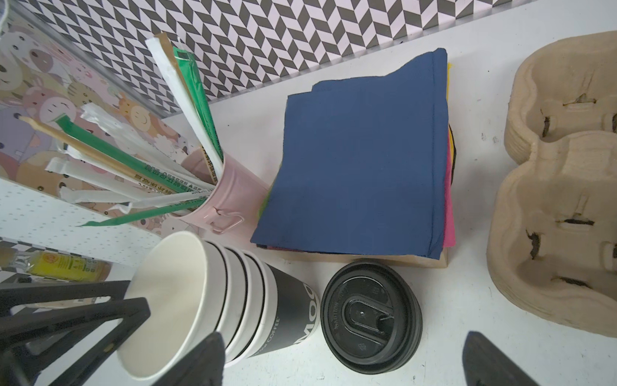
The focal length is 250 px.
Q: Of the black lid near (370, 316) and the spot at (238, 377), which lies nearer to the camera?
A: black lid near (370, 316)
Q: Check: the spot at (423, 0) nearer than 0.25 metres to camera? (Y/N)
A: N
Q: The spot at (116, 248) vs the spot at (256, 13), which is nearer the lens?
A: spot at (116, 248)
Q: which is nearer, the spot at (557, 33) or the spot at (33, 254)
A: spot at (557, 33)
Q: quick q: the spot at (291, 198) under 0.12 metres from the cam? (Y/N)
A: N
